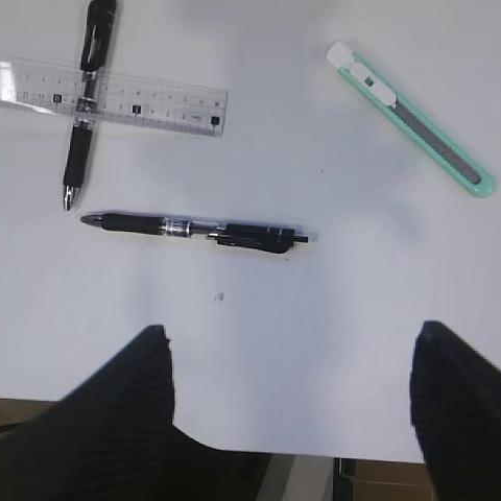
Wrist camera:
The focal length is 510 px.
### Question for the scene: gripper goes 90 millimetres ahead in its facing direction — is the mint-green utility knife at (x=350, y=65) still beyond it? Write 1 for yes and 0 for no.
1

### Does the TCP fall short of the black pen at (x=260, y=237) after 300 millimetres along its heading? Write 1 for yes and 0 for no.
0

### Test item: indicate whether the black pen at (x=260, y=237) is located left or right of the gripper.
My answer: left.

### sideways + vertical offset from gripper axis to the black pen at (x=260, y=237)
Aligning the claw with the black pen at (x=260, y=237) in gripper coordinates takes 14 millimetres left and 61 millimetres down.

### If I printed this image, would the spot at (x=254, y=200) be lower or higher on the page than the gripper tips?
In the image, the spot at (x=254, y=200) appears higher than the gripper tips.

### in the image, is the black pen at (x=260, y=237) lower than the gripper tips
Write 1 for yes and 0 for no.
0.

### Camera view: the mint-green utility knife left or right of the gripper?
My answer: right.

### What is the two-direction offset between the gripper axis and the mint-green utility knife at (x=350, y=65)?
Move the gripper 41 millimetres right and 37 millimetres up.

